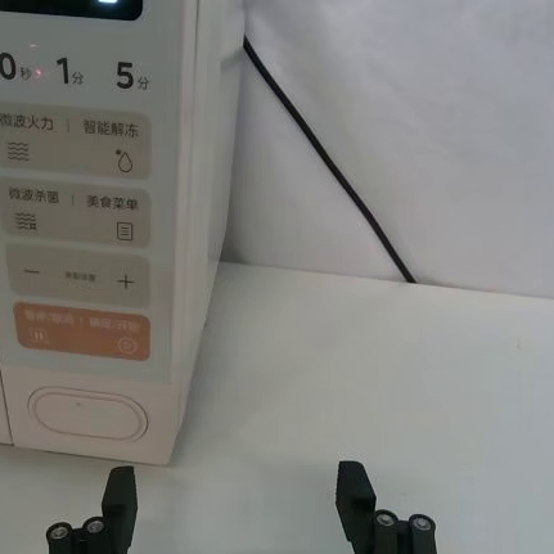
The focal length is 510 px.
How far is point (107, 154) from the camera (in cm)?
17.7
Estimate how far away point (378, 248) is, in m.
0.487
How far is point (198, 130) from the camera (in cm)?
18.8
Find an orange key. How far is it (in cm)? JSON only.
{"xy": [81, 329], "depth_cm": 21.5}
